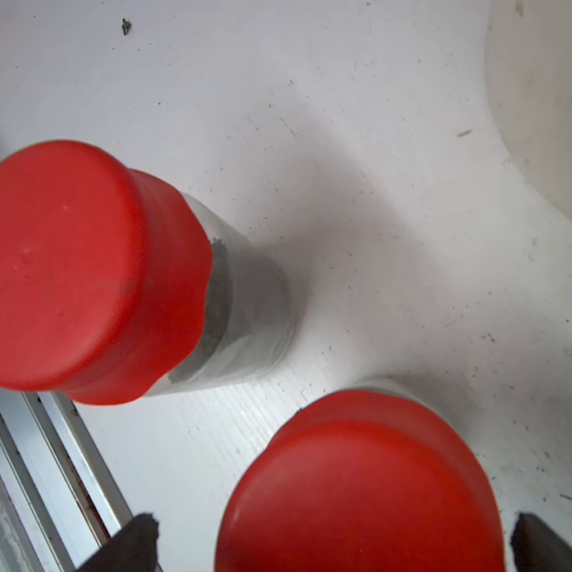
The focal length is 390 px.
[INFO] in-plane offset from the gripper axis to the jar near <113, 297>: 55 mm to the left; 48 mm up.
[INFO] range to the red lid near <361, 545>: 82 mm.
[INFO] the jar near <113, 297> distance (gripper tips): 77 mm.
